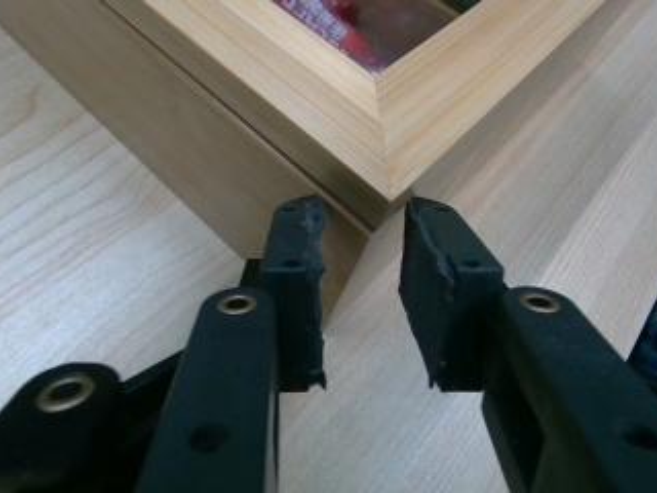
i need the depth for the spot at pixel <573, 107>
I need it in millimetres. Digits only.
240
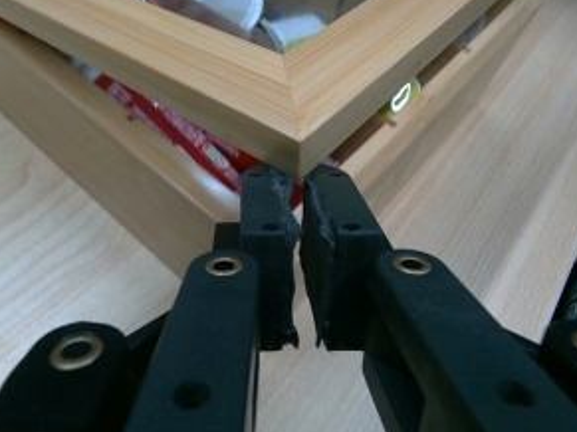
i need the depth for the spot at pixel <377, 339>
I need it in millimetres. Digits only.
82
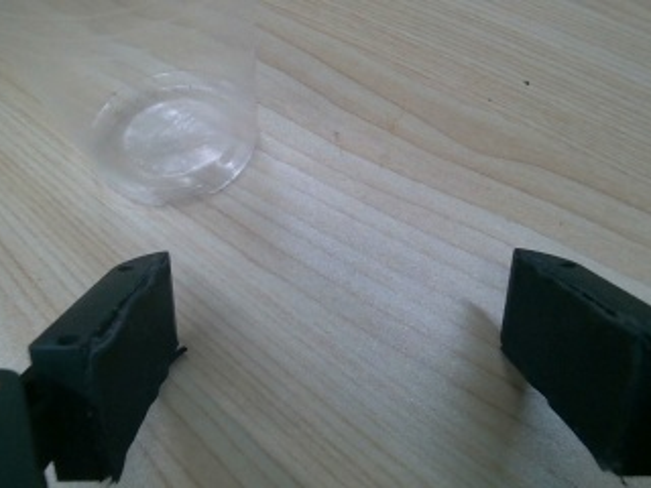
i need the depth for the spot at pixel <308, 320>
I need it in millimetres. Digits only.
105
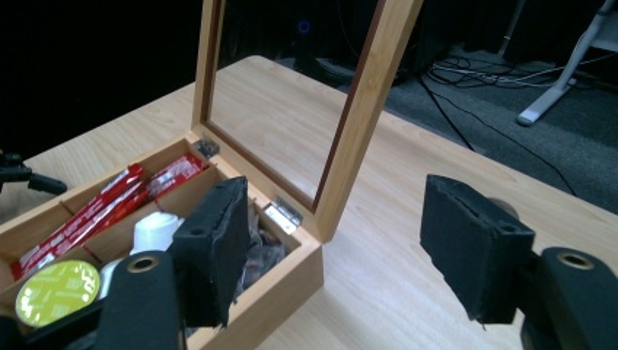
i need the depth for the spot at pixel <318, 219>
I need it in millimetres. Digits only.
264
